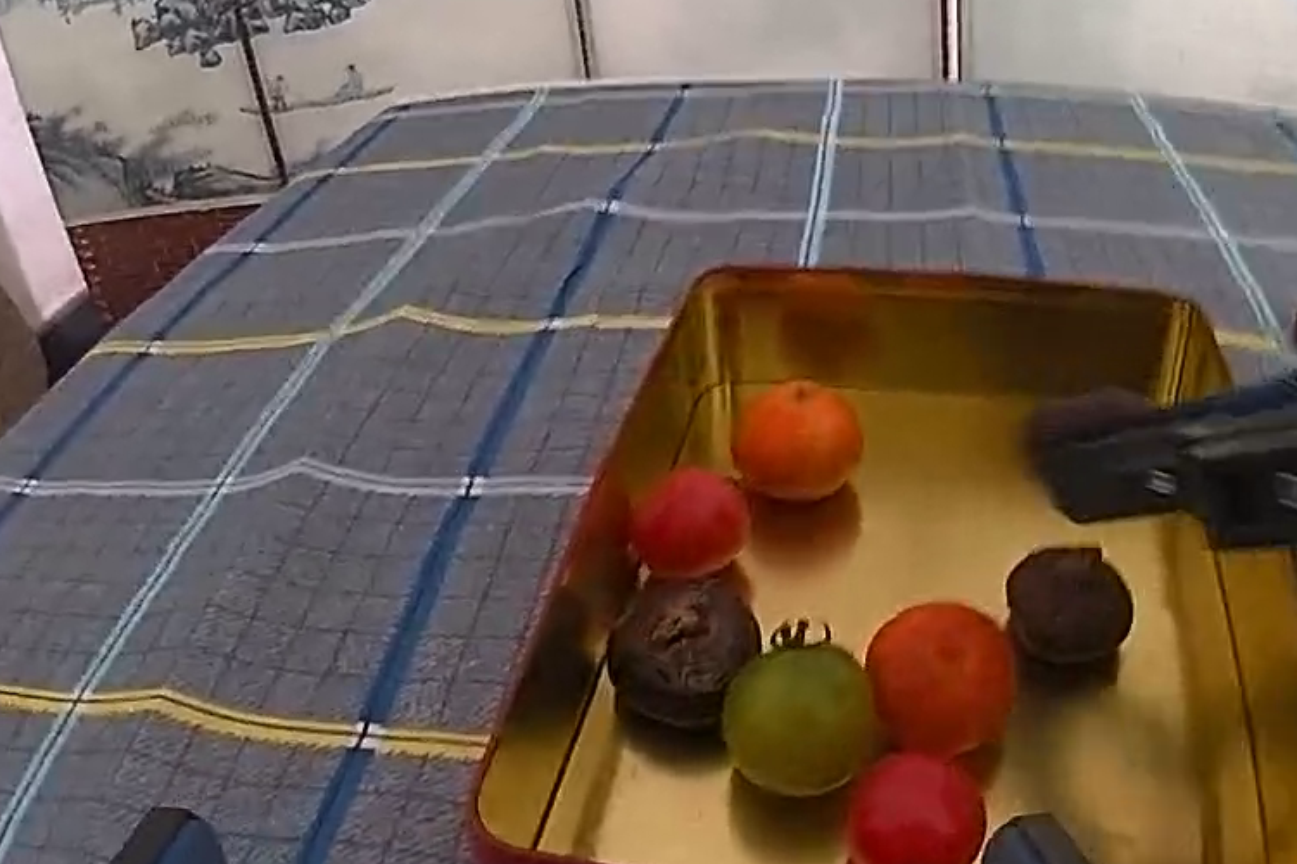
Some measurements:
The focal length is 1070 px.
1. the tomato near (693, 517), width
1.4 in
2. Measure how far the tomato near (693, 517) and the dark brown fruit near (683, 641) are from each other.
1.9 in
